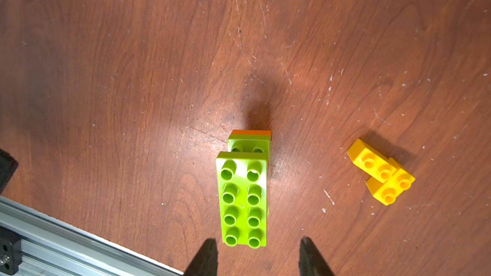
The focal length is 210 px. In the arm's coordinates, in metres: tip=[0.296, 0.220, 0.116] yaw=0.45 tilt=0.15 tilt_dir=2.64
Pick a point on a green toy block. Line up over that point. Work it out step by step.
Green toy block: pixel (244, 200)
Going straight down, the gripper lands at: (267, 190)
Gap right in the picture ~ -0.015 m
Gap up in the picture ~ -0.007 m
Picture right, in the arm's axes = (cos(yaw), sin(yaw)) = (cos(0.45), sin(0.45)) = (0.900, 0.435)
Picture up, in the arm's axes = (-sin(yaw), cos(yaw)) = (-0.435, 0.900)
Move = gap right * picture right + gap up * picture up = -0.015 * (0.900, 0.435) + (-0.007) * (-0.435, 0.900) = (-0.010, -0.013) m
Goal = tip + move = (0.296, 0.220) + (-0.010, -0.013) = (0.286, 0.207) m
Distance to move = sqrt((-0.010)**2 + (-0.013)**2) = 0.016 m
Lined up already (within 0.02 m)? 0.016 < 0.02, so yes
